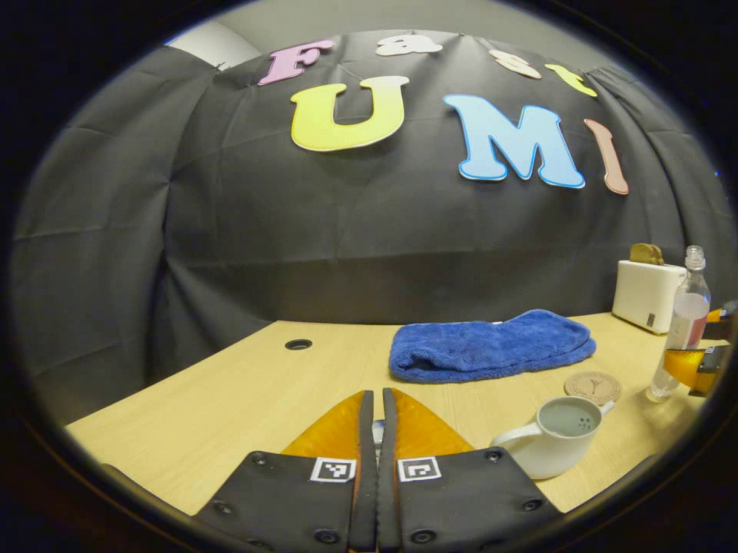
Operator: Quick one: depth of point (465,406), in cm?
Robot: about 24.0 cm
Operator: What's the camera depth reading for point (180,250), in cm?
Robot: about 61.3 cm
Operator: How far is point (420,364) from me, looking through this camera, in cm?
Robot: about 33.6 cm
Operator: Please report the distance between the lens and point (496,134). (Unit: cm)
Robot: about 48.1 cm
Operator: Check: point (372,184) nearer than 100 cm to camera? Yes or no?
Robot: yes
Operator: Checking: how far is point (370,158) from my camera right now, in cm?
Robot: about 54.9 cm
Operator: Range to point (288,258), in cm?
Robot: about 60.8 cm
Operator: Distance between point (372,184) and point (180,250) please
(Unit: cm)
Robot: about 63.0 cm
